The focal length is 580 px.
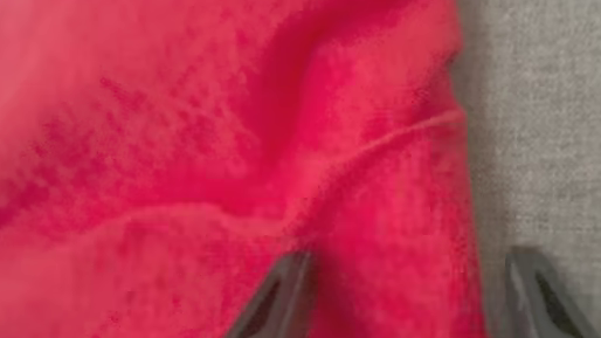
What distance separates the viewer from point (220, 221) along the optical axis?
0.369 ft

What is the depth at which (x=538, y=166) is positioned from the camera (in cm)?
10.0

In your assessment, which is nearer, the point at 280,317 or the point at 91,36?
the point at 280,317

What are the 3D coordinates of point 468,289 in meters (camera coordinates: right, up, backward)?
(0.028, -0.020, -0.092)

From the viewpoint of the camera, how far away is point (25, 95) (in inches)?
4.72

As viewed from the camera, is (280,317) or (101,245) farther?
(101,245)

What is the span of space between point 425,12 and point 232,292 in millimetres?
62

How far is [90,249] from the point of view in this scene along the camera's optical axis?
0.393 ft

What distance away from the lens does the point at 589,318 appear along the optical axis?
84 mm

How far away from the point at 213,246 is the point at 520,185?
5.8cm

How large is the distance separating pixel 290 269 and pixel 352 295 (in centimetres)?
1.2

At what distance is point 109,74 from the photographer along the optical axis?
114mm

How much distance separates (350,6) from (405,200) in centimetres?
3.6

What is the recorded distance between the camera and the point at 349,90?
0.106 metres

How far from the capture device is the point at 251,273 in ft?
0.356

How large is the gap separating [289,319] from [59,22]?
69 mm

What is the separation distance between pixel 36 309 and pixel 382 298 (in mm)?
69

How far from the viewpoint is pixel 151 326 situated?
11.3 cm

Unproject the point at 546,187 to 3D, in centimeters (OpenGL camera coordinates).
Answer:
(4.3, -0.3, -9.7)

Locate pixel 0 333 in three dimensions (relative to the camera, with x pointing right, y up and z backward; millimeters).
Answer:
(-58, -33, -124)
